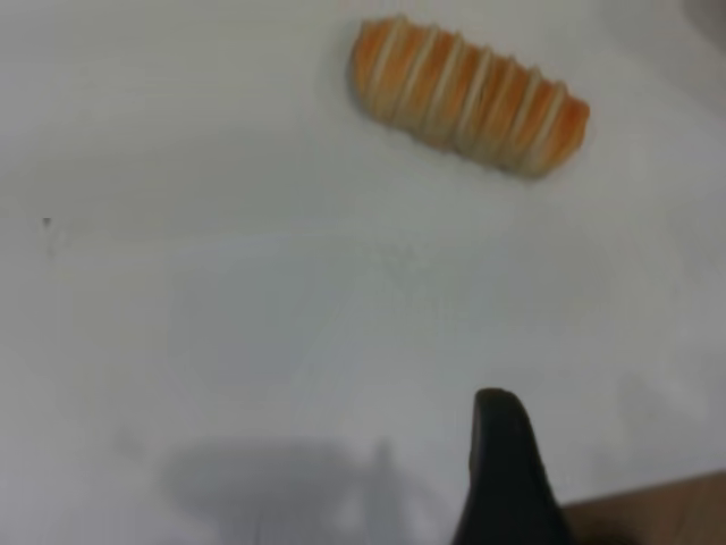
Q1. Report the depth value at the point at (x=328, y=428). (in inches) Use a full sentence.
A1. Along the camera's viewing axis, the point at (x=328, y=428) is 13.7 in out.

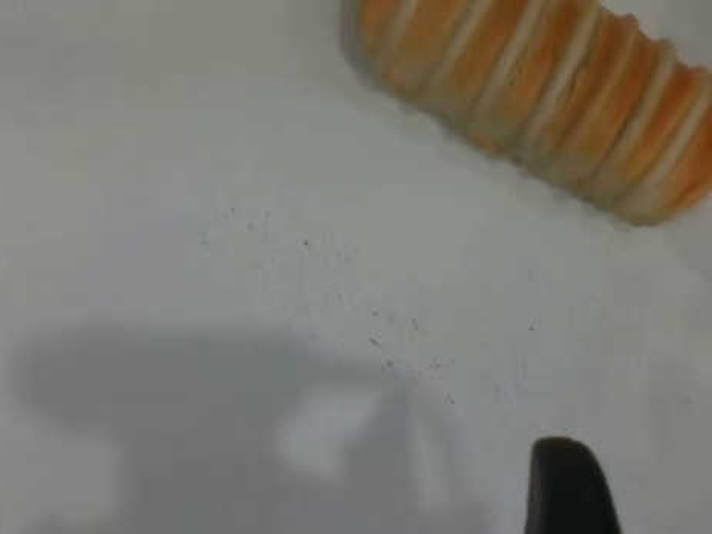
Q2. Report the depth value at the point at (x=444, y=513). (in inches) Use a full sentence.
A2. Along the camera's viewing axis, the point at (x=444, y=513) is 11.5 in out.

